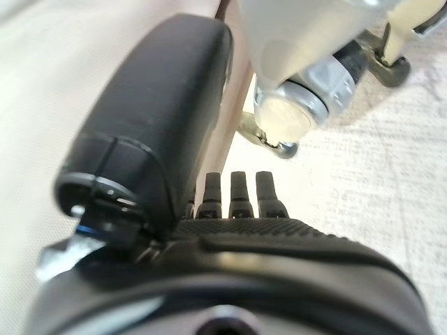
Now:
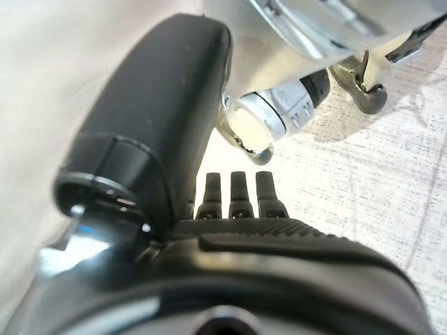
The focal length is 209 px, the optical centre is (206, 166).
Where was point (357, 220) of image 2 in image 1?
[402, 198]
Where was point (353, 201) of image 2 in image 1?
[394, 179]
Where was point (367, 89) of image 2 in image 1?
[389, 64]
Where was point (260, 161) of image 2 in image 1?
[286, 155]
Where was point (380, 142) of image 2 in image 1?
[411, 114]
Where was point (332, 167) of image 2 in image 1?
[364, 148]
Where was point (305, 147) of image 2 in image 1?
[331, 133]
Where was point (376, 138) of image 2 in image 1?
[406, 111]
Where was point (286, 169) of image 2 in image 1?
[315, 158]
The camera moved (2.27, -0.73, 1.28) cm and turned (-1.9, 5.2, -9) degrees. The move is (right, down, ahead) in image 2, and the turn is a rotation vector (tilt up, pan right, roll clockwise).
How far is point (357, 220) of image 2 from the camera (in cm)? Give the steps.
In image 1: (402, 198)
Lens distortion: small
With the camera's turn undone = (402, 198) rotated by (1.9, -5.2, 9) degrees = (362, 215)
Shift in x = 362 - 357 = 5 px, too small to triangulate
Depth ≈ 50.8 cm
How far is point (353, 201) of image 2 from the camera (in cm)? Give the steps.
In image 1: (394, 179)
Lens distortion: small
With the camera's turn undone = (394, 179) rotated by (1.9, -5.2, 9) degrees = (358, 197)
Shift in x = 358 - 353 = 5 px, too small to triangulate
Depth ≈ 51.7 cm
